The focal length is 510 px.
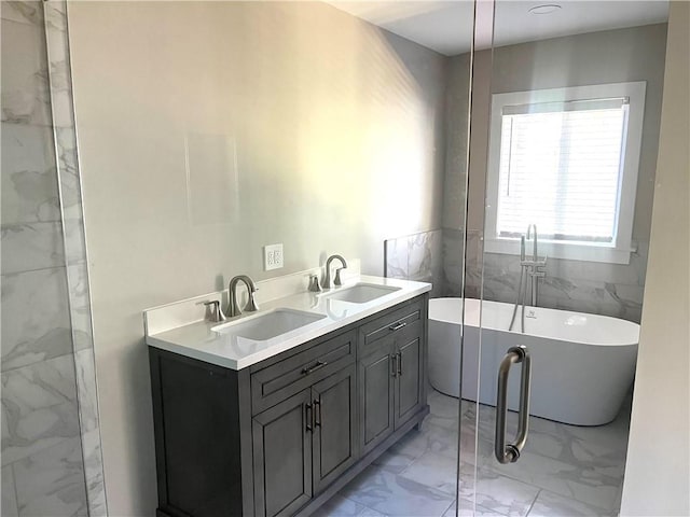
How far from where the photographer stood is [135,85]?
1843 millimetres

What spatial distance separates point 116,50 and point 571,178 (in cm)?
178

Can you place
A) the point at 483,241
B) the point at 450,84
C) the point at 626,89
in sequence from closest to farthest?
the point at 626,89 < the point at 483,241 < the point at 450,84

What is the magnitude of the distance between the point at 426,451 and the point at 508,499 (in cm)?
89

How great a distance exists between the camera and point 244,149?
7.64 feet

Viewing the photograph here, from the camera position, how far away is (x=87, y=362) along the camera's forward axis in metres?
1.79

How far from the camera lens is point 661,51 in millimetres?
1587

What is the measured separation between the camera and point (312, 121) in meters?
2.71

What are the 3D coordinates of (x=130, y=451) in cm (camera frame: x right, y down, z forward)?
(-83, 75, 197)

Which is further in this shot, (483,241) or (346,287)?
(346,287)

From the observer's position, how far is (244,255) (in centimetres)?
241

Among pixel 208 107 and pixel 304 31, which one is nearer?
pixel 208 107

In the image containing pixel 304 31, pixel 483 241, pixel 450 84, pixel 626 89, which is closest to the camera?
pixel 626 89

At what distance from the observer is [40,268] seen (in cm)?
166

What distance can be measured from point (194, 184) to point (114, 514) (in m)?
1.32

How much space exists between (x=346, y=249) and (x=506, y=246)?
1.12m

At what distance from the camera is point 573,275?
2.12 metres

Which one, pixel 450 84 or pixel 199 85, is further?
pixel 450 84

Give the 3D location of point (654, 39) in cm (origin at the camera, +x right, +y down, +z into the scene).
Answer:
(103, -73, 168)

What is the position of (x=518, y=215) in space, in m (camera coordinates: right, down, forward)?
(0.74, -0.18, 2.17)

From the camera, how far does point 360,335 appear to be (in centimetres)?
236

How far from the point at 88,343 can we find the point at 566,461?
6.21 ft

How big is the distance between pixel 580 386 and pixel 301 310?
4.19 feet
